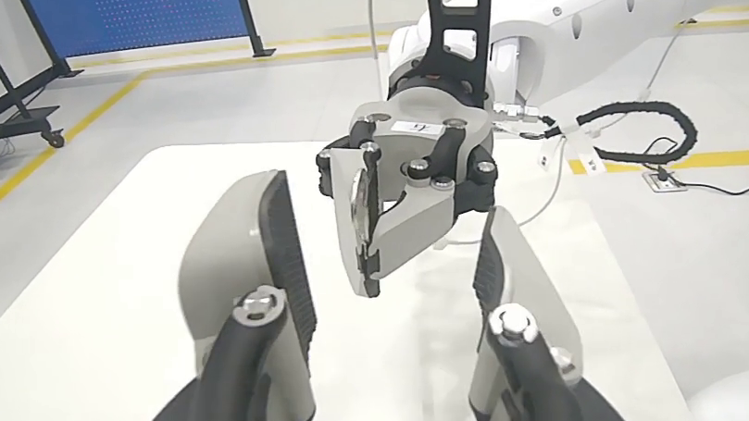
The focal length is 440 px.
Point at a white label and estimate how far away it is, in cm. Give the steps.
Position in the image: (400, 127)
Edges: (391, 125), (442, 131)
Apparent size = sqrt((442 - 391)**2 + (131 - 125)**2) = 51 px
Physical size ~ 2.6 cm
Depth = focal length * physical size / apparent size = 440 * 2.6 / 51 = 22.4 cm
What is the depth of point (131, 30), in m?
3.110
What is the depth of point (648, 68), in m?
2.428
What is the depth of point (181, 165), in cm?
61.1
